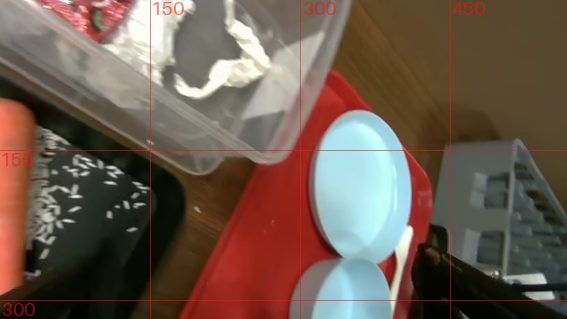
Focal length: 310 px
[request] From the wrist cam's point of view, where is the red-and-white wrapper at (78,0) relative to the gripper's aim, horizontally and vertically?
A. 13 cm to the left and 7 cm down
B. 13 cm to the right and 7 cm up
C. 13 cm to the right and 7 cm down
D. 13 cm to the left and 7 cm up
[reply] D. 13 cm to the left and 7 cm up
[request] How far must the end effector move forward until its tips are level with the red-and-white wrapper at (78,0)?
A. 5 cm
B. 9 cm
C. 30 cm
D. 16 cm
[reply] D. 16 cm
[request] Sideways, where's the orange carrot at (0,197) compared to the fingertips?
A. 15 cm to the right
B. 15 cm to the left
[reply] B. 15 cm to the left
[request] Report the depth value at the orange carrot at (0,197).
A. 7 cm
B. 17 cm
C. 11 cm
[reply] B. 17 cm
